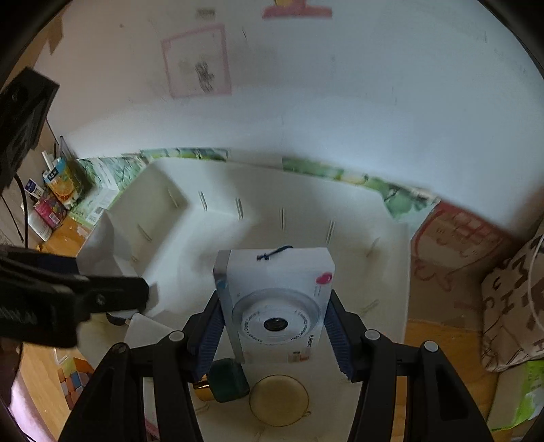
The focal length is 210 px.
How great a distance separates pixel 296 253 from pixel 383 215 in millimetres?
136

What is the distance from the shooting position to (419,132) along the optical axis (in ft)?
0.39

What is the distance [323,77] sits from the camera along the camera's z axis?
0.12 m

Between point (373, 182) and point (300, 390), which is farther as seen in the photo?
point (373, 182)

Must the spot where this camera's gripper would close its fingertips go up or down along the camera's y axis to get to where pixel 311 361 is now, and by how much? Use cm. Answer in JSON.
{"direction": "down", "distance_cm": 8.0}

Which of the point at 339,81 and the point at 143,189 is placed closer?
the point at 339,81

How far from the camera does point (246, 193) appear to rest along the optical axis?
0.788 ft

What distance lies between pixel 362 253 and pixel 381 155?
0.12 meters

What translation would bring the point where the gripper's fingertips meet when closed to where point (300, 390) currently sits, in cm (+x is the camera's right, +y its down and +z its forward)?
(2.1, 9.5, 1.9)

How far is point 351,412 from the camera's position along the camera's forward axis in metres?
0.14

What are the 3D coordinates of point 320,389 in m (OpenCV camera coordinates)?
(0.041, 0.138, 0.156)

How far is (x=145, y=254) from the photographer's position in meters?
0.25

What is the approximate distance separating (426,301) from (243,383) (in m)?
0.22

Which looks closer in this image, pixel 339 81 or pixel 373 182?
pixel 339 81

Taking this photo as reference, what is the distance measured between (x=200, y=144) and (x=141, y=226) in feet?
0.46

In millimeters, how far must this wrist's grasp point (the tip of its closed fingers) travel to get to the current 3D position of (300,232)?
139

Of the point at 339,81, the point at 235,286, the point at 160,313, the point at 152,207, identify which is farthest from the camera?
the point at 152,207

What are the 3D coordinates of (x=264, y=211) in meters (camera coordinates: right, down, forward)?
(-0.014, -0.034, 0.255)

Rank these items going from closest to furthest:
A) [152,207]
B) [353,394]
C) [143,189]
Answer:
[353,394] → [143,189] → [152,207]

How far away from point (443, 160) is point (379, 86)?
0.08 metres

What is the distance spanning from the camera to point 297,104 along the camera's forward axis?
0.14m

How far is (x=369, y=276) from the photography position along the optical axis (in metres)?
0.21

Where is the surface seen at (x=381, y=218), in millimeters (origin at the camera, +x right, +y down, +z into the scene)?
(108, -23, 194)

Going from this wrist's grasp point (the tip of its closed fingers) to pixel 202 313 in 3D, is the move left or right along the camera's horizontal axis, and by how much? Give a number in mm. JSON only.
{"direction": "left", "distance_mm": 35}

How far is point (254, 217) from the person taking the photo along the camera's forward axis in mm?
270

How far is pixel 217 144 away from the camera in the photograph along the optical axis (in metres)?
0.20

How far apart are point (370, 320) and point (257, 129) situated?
20.5 cm
